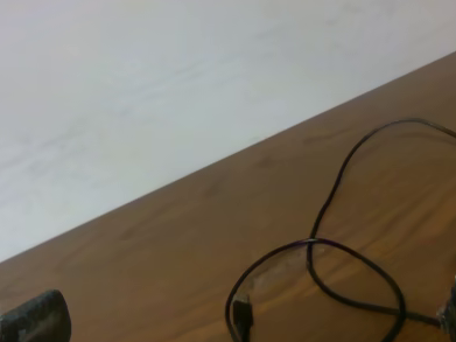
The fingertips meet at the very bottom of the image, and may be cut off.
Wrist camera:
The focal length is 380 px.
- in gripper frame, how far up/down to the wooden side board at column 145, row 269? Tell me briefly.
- It's 202 mm down in the gripper's frame.
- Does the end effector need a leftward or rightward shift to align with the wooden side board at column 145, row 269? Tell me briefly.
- Confirmed: left.
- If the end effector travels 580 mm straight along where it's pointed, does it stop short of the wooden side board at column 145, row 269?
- No.
